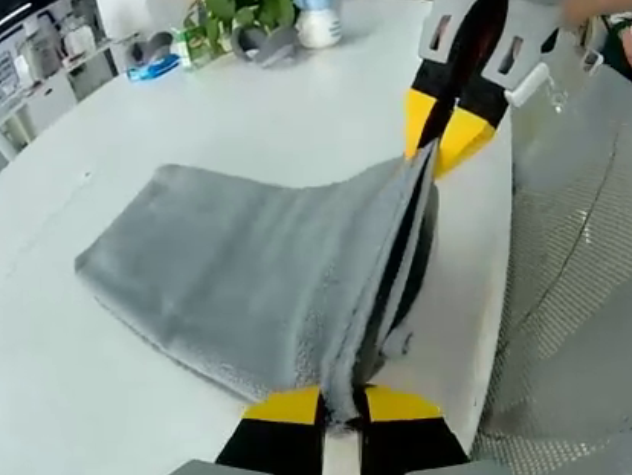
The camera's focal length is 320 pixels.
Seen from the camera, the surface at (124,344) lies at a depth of 23.1 centimetres.
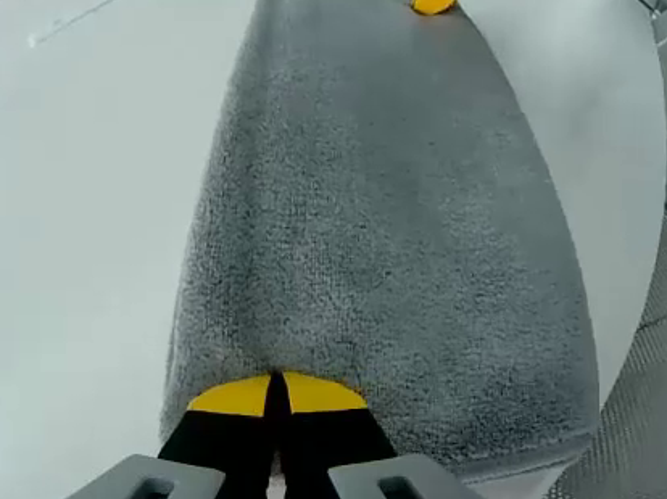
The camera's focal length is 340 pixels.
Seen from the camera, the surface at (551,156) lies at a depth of 18.7 centimetres.
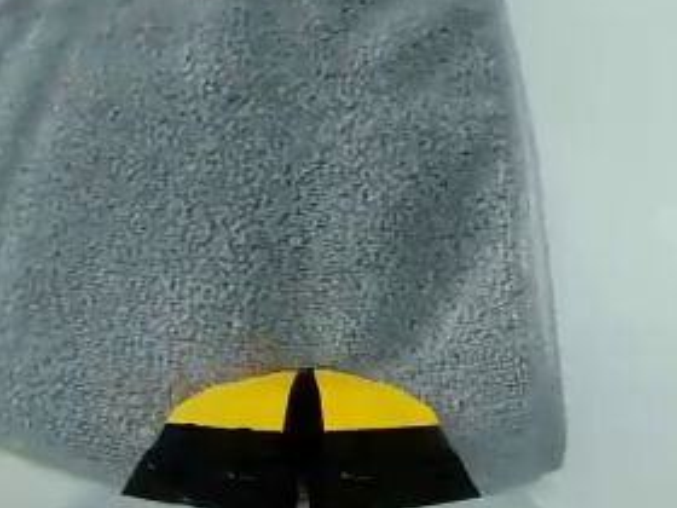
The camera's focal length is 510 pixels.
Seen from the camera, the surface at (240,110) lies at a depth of 14.7 centimetres.
